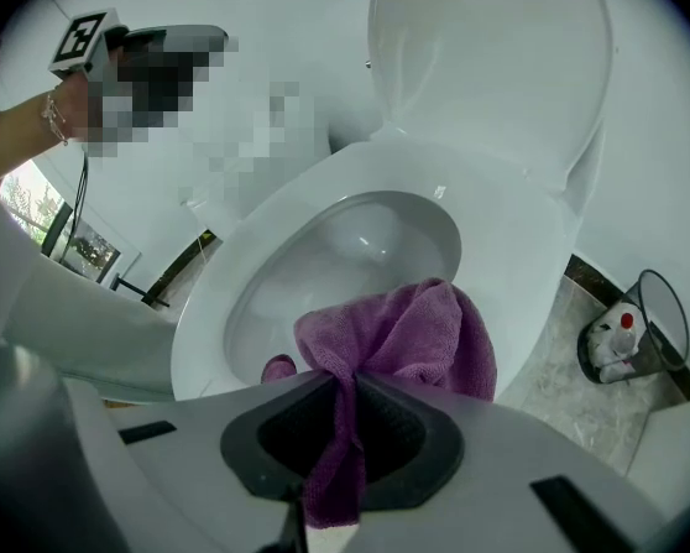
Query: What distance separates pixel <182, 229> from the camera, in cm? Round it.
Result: 111cm
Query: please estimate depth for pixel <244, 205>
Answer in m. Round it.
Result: 0.63m
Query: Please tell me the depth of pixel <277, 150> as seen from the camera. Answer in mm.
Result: 576mm
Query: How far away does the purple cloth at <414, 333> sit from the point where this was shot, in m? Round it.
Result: 0.10m
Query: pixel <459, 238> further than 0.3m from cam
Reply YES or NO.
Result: NO
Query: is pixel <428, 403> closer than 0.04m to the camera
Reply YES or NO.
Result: NO
